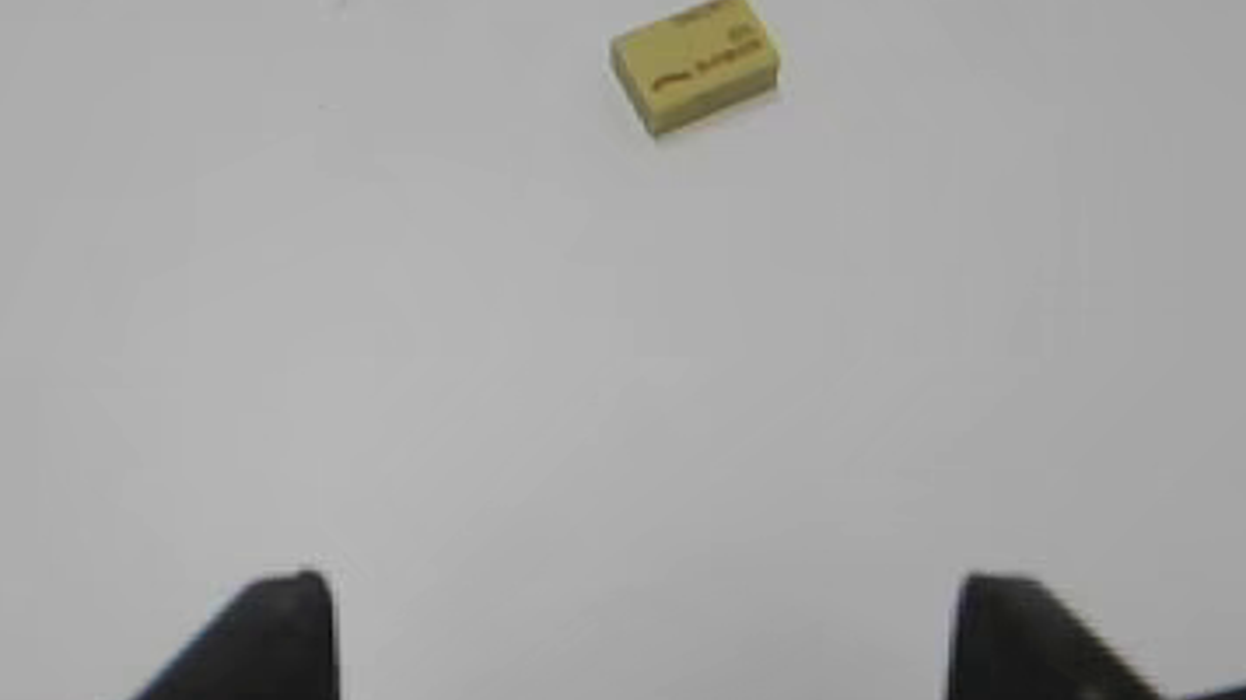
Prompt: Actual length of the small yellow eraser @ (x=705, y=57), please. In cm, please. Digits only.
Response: 3.3

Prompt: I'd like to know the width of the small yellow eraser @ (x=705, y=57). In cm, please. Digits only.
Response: 2.3

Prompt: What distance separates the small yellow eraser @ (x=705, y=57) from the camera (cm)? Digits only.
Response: 37.3

